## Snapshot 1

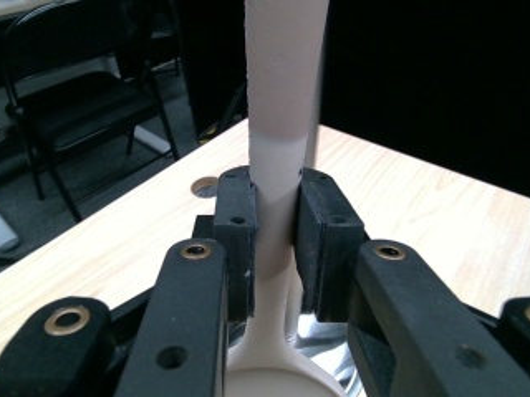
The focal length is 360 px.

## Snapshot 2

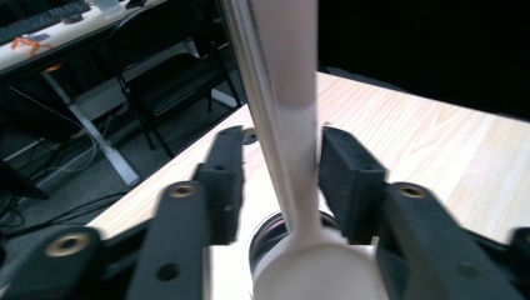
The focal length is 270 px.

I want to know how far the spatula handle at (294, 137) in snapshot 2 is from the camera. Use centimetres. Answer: 9.4
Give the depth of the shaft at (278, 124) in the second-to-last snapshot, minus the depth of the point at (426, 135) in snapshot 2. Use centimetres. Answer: -34.4
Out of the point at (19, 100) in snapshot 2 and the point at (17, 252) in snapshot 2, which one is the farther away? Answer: point at (19, 100) in snapshot 2
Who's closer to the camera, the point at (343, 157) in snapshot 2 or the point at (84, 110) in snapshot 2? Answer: point at (343, 157) in snapshot 2
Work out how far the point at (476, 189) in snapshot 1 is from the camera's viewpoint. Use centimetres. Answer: 51.7
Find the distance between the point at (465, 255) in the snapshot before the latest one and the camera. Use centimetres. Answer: 42.8
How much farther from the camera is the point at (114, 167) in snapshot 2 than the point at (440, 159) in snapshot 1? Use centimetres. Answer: 52.1
